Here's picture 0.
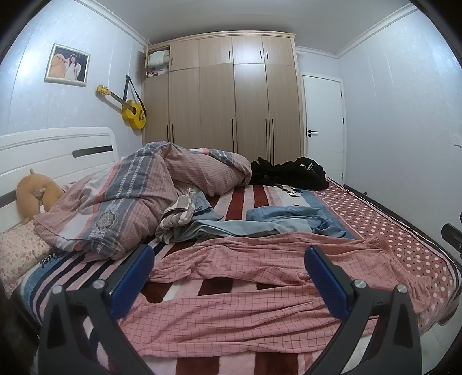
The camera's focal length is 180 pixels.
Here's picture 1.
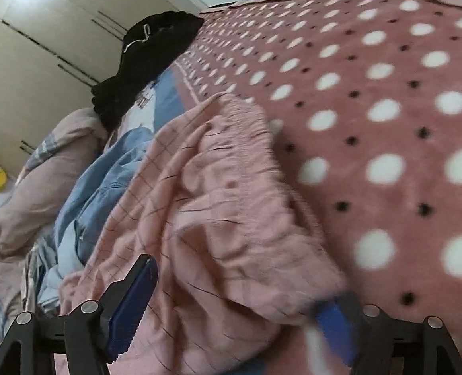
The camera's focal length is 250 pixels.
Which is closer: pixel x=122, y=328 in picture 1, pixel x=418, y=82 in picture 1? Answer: Pixel x=122, y=328 in picture 1, by the look of it.
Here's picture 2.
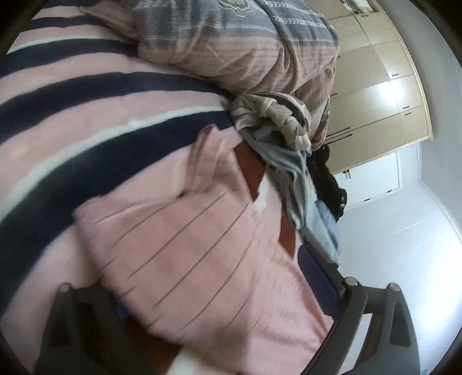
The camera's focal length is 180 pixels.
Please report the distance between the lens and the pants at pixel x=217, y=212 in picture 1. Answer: Maybe 12 cm.
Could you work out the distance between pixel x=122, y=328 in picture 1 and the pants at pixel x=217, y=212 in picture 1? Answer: roughly 7 cm
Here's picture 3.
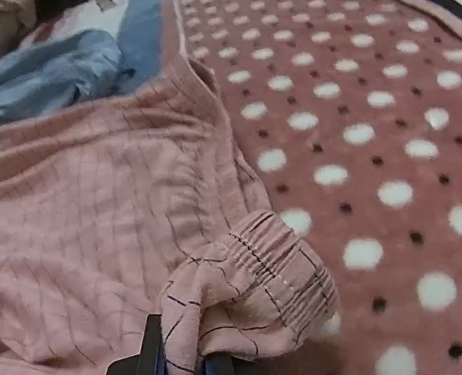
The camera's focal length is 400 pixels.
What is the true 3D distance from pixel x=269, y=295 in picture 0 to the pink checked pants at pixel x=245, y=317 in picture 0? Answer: Looks like 8 cm.
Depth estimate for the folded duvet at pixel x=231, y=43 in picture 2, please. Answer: Its depth is about 16 cm.
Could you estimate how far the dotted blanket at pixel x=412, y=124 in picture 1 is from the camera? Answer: Roughly 10 cm.
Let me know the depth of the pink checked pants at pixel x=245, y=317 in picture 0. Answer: Somewhere near 29 cm.
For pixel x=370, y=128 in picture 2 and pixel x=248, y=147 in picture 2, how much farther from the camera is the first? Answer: My estimate is 114 cm.
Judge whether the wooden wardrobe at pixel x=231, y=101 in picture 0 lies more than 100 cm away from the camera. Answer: Yes
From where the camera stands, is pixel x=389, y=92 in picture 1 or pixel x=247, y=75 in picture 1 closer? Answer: It looks like pixel x=389, y=92 in picture 1 is nearer.
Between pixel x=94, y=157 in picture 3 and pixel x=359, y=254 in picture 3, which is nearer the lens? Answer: Pixel x=359, y=254 in picture 3 is nearer.
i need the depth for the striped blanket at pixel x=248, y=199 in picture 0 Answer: 102 cm.
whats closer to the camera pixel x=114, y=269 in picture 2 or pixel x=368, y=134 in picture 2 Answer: That would be pixel x=114, y=269 in picture 2.
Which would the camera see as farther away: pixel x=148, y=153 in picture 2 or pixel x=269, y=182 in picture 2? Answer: Pixel x=269, y=182 in picture 2.
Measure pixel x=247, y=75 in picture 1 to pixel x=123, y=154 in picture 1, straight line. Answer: About 24 cm.
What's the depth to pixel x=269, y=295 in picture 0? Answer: Pixel x=269, y=295 in picture 0 sits about 34 cm away.
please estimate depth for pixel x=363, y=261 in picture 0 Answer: Approximately 36 cm.
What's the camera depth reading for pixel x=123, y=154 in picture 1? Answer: The camera is 38 cm from pixel x=123, y=154 in picture 1.
